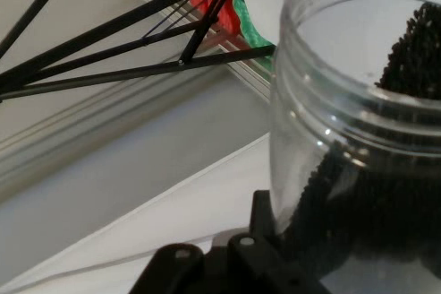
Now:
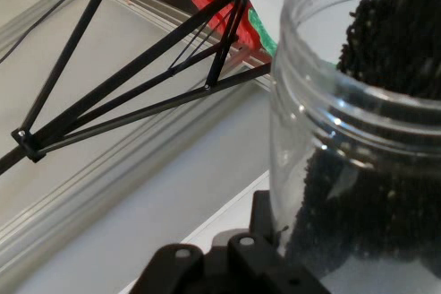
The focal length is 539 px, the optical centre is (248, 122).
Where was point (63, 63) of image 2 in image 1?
[35, 11]
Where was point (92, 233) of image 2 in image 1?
[36, 190]
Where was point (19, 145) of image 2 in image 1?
out of view
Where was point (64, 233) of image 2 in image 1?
[6, 186]
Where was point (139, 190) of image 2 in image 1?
[91, 155]
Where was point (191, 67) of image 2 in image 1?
[166, 40]
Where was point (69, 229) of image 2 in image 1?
[12, 182]
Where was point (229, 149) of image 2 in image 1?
[190, 129]
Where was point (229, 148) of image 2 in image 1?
[191, 128]
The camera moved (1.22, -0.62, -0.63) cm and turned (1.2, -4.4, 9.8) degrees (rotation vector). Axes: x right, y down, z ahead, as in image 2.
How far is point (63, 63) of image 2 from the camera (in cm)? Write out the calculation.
In image 1: (35, 11)
Lens distortion: small
Corrected for the turn = (35, 11) rotated by (-1.2, 4.4, -9.8) degrees = (68, 59)
Disparity in x = 68 − 63 = 5 px, too small to triangulate
Estimated depth ≈ 89.8 cm
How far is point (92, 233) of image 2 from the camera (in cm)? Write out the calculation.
In image 1: (36, 190)
Lens distortion: small
Corrected for the turn = (36, 190) rotated by (-1.2, 4.4, -9.8) degrees = (97, 230)
Disparity in x = 97 − 92 = 5 px, too small to triangulate
Estimated depth ≈ 107.8 cm
